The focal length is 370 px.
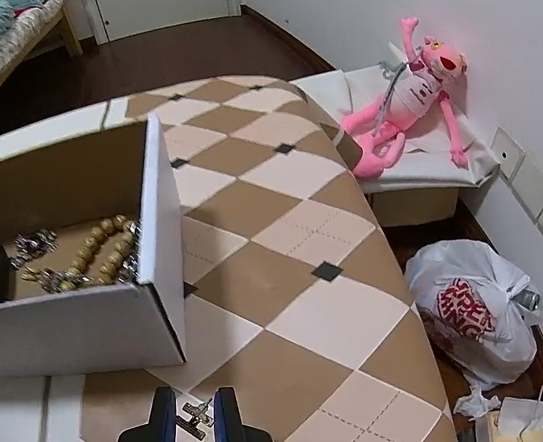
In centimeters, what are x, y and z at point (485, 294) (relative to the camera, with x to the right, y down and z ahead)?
(33.6, 9.0, 49.7)

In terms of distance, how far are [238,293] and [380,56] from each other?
1.014 meters

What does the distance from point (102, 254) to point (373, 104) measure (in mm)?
741

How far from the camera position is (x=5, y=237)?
0.224m

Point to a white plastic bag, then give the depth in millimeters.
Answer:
(473, 310), 494 millimeters

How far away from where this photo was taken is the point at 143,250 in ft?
0.415

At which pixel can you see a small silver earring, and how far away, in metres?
(195, 417), 0.149 metres

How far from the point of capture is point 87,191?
0.220 m

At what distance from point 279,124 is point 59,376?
0.843ft

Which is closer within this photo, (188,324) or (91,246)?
(188,324)

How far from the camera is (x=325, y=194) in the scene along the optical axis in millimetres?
253

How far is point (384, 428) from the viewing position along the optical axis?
14.6 centimetres

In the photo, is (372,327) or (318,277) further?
(318,277)

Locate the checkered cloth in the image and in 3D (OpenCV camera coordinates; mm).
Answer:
(317,268), at (26, 26, 210)

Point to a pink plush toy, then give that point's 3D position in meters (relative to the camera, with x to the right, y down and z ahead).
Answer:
(407,94), at (0.297, -0.279, 0.727)

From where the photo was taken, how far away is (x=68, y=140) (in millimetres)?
193

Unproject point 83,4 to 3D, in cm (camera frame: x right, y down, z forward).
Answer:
(-102.5, -141.6, 179.7)

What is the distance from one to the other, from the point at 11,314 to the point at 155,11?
2425 mm

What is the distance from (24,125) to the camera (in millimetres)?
1336

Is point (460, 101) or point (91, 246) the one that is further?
point (460, 101)

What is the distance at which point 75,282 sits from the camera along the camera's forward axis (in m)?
0.195
